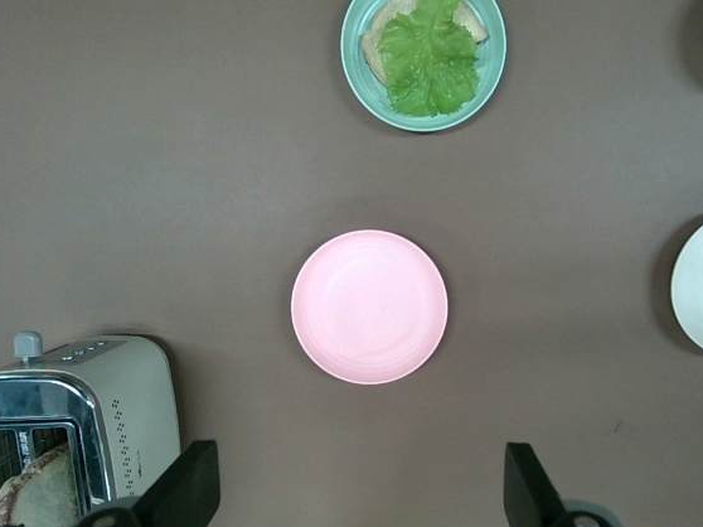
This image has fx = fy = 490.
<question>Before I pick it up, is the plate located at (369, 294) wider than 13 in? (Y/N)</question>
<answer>N.</answer>
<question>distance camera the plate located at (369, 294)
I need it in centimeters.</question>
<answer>Depth: 64.5 cm.</answer>
